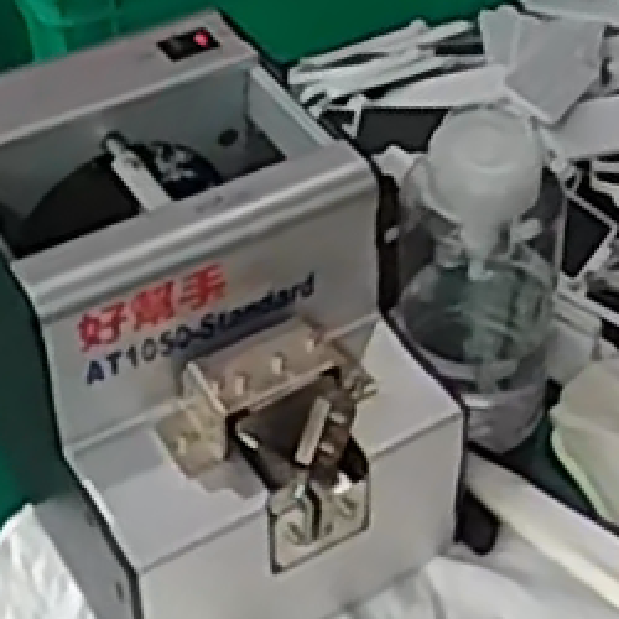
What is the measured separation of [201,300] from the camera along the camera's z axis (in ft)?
1.563

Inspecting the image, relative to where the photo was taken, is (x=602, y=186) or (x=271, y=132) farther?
(x=602, y=186)

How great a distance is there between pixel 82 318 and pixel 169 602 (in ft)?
0.363

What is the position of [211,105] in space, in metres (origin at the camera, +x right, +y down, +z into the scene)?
(-0.036, -0.075, 0.540)

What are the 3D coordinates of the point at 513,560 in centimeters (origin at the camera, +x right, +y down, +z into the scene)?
(7.5, 9.2, 54.3)

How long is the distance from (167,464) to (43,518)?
0.093 meters

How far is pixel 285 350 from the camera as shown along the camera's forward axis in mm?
483

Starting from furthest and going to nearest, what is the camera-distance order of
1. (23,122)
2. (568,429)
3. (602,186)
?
1. (602,186)
2. (568,429)
3. (23,122)

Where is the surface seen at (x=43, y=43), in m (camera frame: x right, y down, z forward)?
(-0.130, -0.130, 0.716)

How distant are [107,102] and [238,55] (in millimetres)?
51

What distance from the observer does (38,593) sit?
1.782 ft

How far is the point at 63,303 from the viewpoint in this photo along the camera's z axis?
453 millimetres

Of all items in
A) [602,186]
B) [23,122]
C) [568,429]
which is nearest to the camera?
[23,122]

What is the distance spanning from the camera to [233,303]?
485 millimetres

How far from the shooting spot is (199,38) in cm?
53.9

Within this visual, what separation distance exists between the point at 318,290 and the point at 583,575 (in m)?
0.142

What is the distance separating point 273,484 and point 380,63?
28.4 centimetres

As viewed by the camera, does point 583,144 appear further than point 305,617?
Yes

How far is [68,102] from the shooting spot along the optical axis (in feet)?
1.718

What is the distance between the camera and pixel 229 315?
1.601 feet

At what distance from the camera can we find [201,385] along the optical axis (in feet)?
1.560

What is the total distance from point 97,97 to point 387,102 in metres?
0.180
